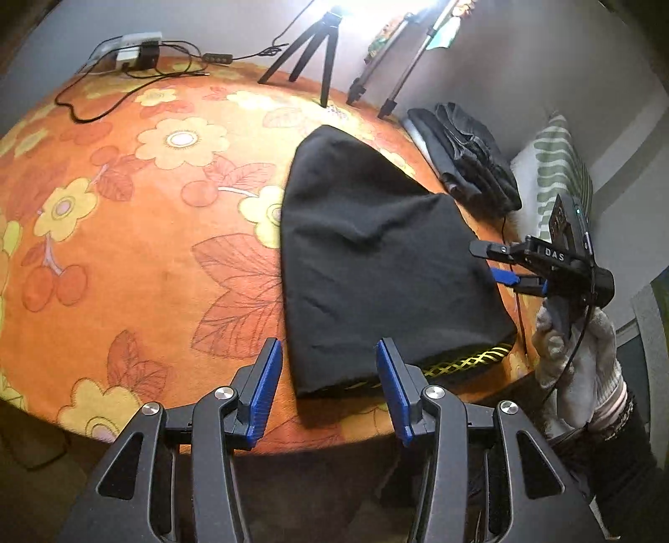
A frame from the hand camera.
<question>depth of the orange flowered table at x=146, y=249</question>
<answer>137 millimeters</answer>
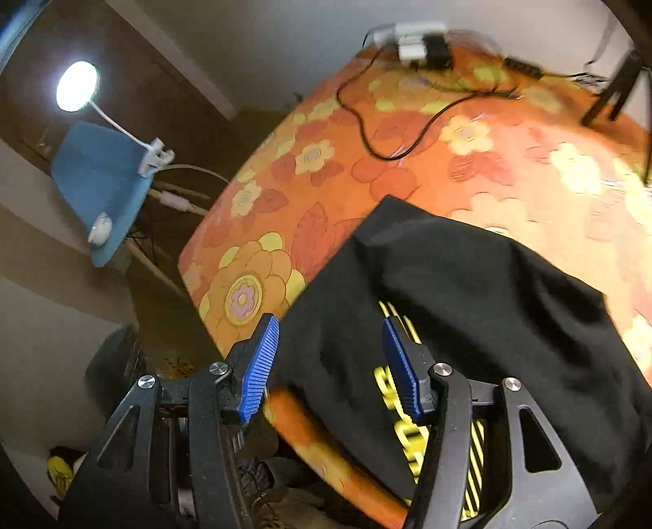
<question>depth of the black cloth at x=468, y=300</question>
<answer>167 millimeters</answer>
